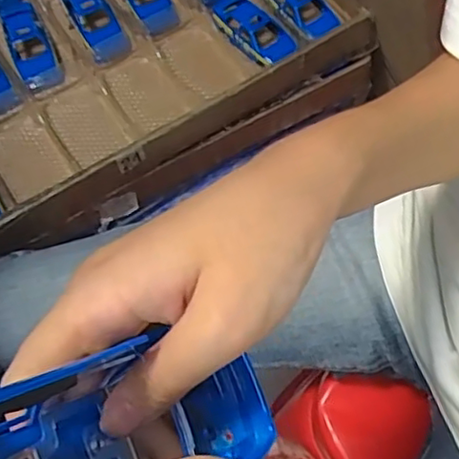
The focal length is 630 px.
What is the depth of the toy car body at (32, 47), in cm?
78.9
